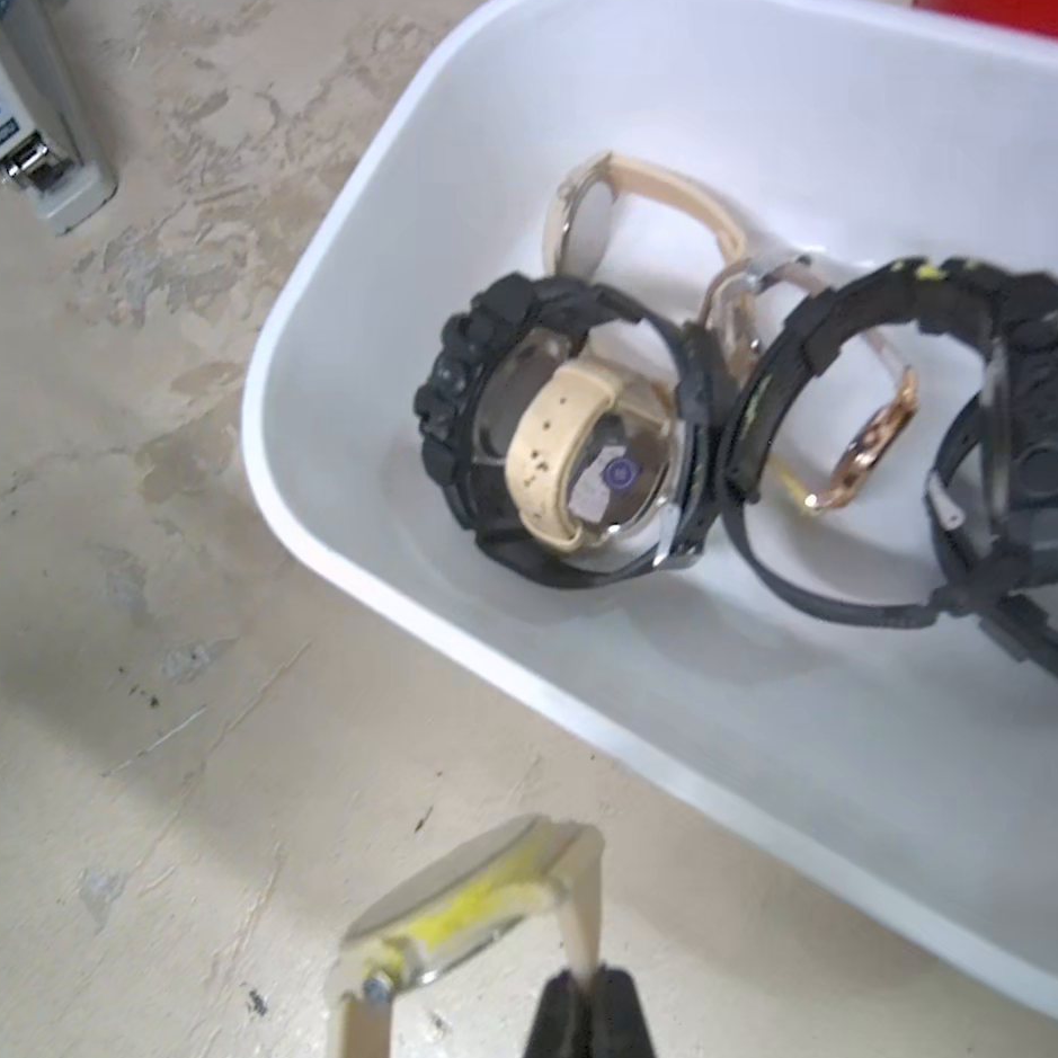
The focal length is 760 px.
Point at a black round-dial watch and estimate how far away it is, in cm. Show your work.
Location: (517, 336)
Edge pixels: (418, 419), (716, 446)
Size in pixels = √((716 − 418)² + (446 − 419)²) = 299 px
Physical size ≈ 7.6 cm
Distance from the camera = focal length × physical size / size in pixels = 760 × 7.6 / 299 = 19.3 cm
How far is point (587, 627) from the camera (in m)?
0.22
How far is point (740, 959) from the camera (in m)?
0.19
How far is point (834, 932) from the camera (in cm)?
18.9
